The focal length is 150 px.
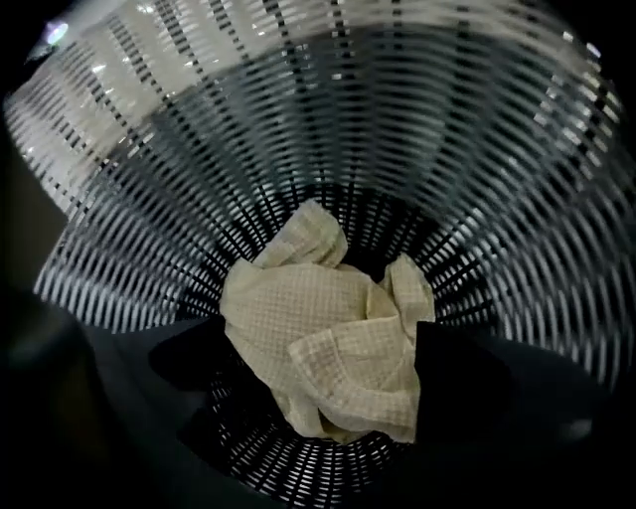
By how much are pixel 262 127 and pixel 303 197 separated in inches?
3.64

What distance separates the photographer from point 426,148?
87 millimetres

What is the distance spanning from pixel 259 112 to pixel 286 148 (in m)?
0.04

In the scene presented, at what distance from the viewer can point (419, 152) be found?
93mm

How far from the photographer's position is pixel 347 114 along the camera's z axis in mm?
99

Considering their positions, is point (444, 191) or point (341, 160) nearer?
point (444, 191)

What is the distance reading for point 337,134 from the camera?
0.12 meters

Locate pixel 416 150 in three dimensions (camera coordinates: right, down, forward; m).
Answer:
(0.083, -0.079, 0.094)

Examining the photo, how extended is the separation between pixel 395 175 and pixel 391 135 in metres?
0.04

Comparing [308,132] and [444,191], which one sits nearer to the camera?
[444,191]

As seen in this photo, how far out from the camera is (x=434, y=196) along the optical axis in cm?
10.5

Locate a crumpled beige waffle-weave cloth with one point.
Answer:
(328, 334)

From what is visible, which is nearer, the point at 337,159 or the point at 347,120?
the point at 347,120

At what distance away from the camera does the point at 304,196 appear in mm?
184

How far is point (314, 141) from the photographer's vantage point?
129 mm

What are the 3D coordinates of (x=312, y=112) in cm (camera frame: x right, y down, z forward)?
(-0.1, -11.9, 10.5)

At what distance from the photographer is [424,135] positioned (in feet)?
0.27

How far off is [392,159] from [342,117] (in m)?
0.06
